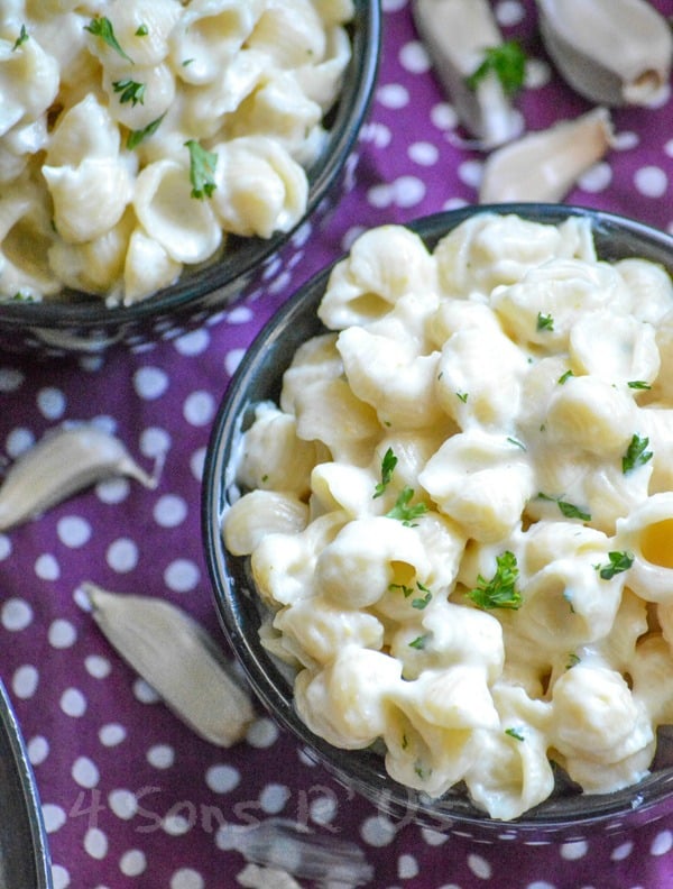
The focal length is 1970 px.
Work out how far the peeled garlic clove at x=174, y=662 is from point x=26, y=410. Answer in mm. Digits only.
48
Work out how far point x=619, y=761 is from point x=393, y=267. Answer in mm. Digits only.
76
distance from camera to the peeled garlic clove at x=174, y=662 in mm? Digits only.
309
